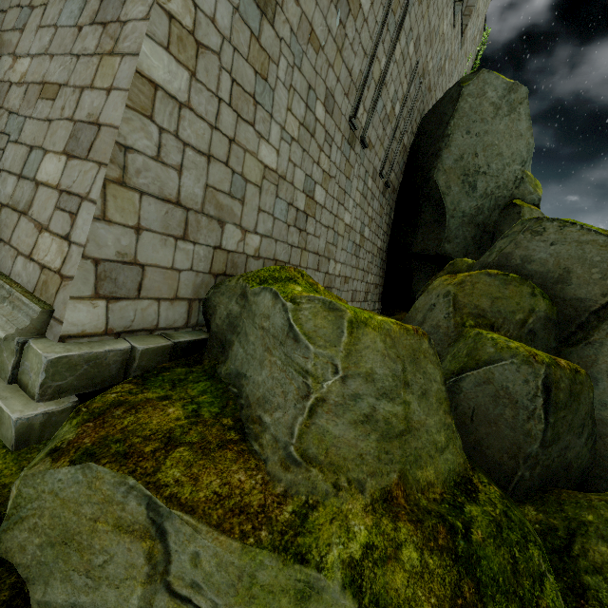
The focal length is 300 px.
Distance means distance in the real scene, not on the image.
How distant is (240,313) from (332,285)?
4992 millimetres

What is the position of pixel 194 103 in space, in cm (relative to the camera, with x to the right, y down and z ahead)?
(-123, -224, 340)

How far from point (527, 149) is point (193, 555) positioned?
13.6 meters

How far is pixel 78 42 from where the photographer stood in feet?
10.8

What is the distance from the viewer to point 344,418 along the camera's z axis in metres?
2.04

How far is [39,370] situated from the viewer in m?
2.42

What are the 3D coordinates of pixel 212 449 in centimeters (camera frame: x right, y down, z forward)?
(-61, 98, 204)

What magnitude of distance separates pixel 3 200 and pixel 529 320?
6377mm

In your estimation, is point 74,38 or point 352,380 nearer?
point 352,380

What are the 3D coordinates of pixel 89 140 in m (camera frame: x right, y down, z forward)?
(-2.05, -1.57, 2.91)

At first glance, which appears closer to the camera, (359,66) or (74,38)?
(74,38)

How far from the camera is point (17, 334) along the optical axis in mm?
2512

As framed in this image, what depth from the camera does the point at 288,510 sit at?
5.67 ft

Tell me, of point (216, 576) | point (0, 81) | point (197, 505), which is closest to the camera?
point (216, 576)

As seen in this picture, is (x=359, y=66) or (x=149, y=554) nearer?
(x=149, y=554)

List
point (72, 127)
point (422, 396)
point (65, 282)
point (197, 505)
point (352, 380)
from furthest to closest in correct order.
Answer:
1. point (72, 127)
2. point (65, 282)
3. point (422, 396)
4. point (352, 380)
5. point (197, 505)

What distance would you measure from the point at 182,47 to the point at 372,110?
21.0 ft

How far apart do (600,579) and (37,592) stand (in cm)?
349

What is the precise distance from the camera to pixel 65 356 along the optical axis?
2.51 metres

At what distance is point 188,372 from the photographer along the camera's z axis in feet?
10.4

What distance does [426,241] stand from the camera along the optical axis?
11305mm

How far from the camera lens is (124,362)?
9.96 feet

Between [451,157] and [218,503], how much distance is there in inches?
460
